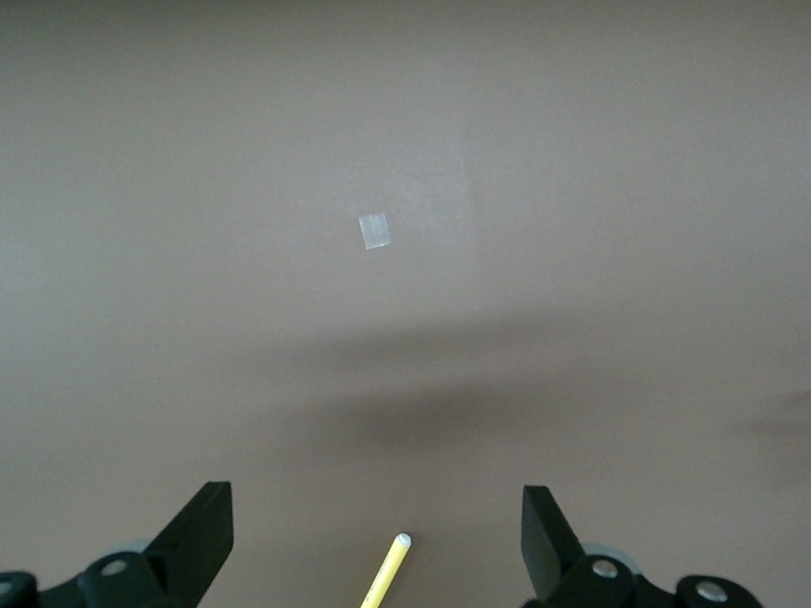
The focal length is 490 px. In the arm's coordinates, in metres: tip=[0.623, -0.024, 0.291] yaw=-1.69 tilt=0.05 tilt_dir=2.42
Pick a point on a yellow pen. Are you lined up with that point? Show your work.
Yellow pen: at (401, 545)
Going straight down, the gripper lands at: (408, 333)
Error right in the picture ≈ -0.012 m
Error up in the picture ≈ -0.209 m
Picture right, in the arm's axes = (cos(yaw), sin(yaw)) = (cos(-1.69), sin(-1.69)) = (-0.119, -0.993)
Picture up, in the arm's axes = (-sin(yaw), cos(yaw)) = (0.993, -0.119)
Move = error right × picture right + error up × picture up = -0.012 × (-0.119, -0.993) + (-0.209) × (0.993, -0.119) = (-0.206, 0.037) m
Goal = tip + move = (0.623, -0.024) + (-0.206, 0.037) = (0.417, 0.013) m
Distance to move = √((-0.206)² + 0.037²) = 0.209 m
Lined up (within 0.02 m)? 0.209 ≥ 0.02, so no
